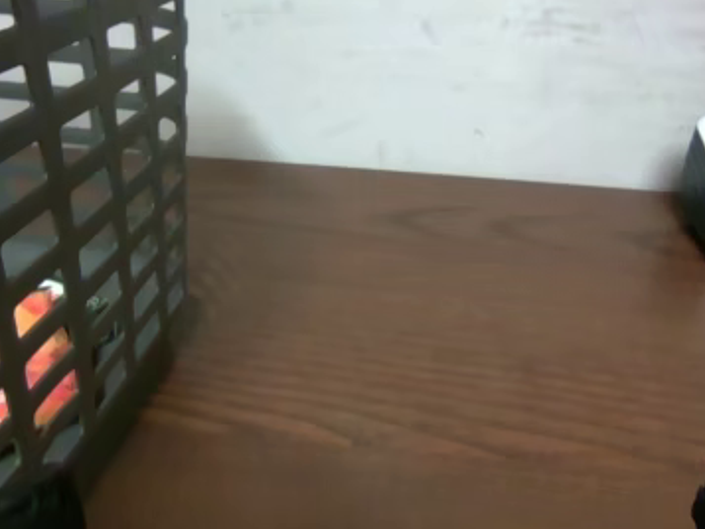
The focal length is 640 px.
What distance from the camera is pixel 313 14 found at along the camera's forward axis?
55.8cm

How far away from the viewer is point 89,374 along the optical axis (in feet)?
0.844

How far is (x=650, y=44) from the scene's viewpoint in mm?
534

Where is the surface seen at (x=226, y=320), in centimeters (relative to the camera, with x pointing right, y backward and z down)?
(-8.0, -41.1, 3.6)

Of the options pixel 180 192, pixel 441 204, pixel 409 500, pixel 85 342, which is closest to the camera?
pixel 85 342

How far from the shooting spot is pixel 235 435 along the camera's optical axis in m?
0.329

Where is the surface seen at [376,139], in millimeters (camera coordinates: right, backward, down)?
(23, -609, -118)

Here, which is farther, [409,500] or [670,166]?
[670,166]

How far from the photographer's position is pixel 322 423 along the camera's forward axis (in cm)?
33.6

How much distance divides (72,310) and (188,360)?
0.494 feet

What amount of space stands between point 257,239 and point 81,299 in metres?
0.264

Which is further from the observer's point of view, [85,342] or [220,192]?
[220,192]

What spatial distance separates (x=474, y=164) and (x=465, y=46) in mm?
111

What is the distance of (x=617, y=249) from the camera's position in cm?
49.1

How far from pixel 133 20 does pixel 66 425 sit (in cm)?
15.8

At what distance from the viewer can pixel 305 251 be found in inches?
19.08

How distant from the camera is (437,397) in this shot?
0.352 metres

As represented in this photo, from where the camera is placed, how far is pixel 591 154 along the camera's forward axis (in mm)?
589

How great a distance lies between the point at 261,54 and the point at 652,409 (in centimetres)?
43.5

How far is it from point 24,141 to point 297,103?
1.409ft

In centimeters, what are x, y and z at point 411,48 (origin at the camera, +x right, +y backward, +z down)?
(5.2, -56.1, -18.9)

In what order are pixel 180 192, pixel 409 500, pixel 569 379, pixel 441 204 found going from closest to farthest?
pixel 409 500, pixel 180 192, pixel 569 379, pixel 441 204

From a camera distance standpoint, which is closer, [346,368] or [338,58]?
[346,368]
